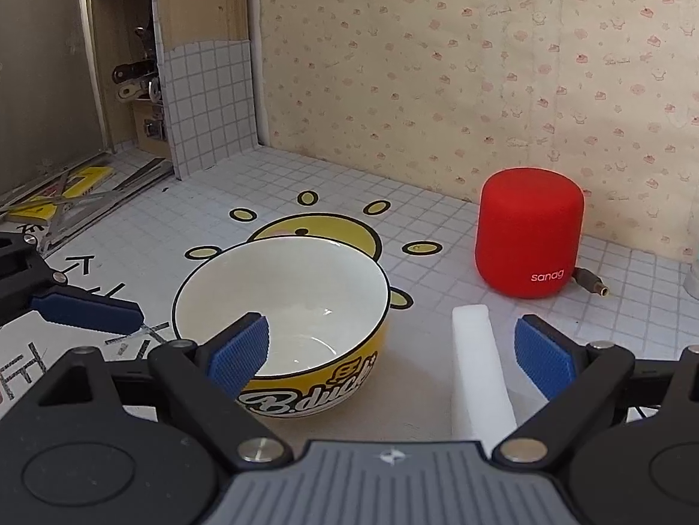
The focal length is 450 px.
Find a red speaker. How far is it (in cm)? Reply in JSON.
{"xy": [531, 210], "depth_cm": 28.7}
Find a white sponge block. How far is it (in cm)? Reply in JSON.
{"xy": [481, 402], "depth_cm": 17.0}
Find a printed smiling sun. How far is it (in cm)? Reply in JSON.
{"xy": [331, 224], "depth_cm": 41.7}
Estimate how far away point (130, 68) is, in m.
0.517
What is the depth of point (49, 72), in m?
0.469
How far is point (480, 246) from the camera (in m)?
0.333
